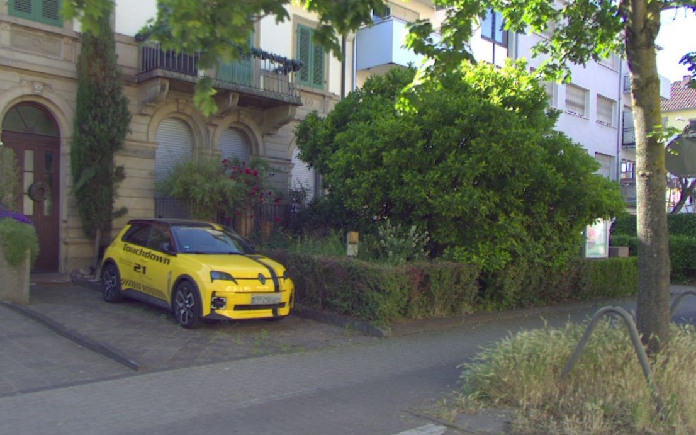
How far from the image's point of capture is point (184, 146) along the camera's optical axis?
14210 millimetres

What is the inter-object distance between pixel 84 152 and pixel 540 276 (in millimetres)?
9260

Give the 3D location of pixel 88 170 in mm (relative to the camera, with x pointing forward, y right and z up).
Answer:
(12174, -5262, 933)

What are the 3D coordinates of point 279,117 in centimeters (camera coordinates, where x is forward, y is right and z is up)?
(1582, -176, 243)

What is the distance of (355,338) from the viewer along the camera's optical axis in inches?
345

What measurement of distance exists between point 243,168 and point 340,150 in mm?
3054

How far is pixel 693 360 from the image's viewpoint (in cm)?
623

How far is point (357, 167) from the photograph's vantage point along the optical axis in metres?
11.4

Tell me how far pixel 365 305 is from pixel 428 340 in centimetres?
114

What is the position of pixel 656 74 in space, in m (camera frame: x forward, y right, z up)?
(6.60, 2.97, 1.32)

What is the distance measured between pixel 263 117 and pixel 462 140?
5431 millimetres

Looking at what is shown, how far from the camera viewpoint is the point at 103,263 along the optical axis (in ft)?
34.9

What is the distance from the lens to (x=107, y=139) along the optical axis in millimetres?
12415

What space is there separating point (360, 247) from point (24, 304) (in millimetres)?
5870

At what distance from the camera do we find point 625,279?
15770 millimetres

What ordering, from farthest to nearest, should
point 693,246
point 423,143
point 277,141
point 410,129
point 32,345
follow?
point 693,246 > point 277,141 > point 423,143 > point 410,129 > point 32,345

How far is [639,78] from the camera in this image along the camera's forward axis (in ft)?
21.6

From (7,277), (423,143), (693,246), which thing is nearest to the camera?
(7,277)

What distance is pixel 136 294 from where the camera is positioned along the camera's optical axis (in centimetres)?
983

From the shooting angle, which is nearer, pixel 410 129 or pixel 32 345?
pixel 32 345

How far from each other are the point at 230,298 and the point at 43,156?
6.79 metres

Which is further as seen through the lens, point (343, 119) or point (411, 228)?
point (343, 119)

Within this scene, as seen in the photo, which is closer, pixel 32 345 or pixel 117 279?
pixel 32 345
